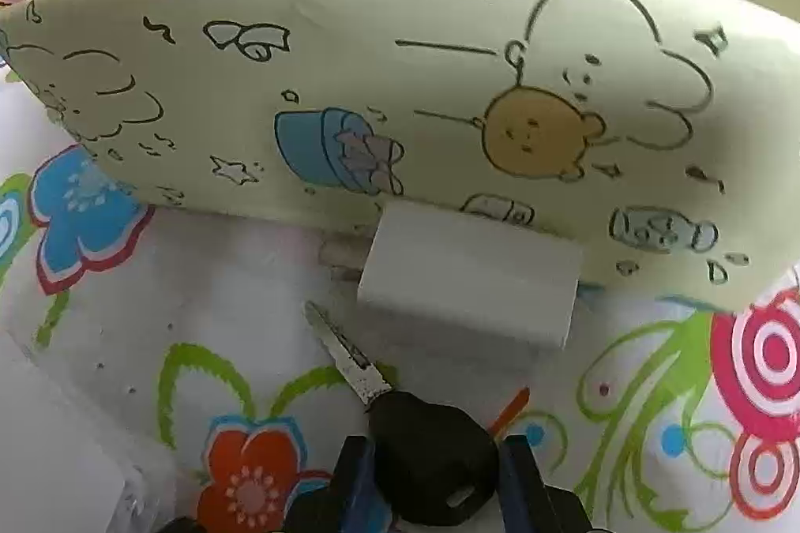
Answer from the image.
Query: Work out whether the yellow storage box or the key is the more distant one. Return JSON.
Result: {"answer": "key"}
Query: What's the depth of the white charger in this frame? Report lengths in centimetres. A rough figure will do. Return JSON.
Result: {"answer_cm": 10}
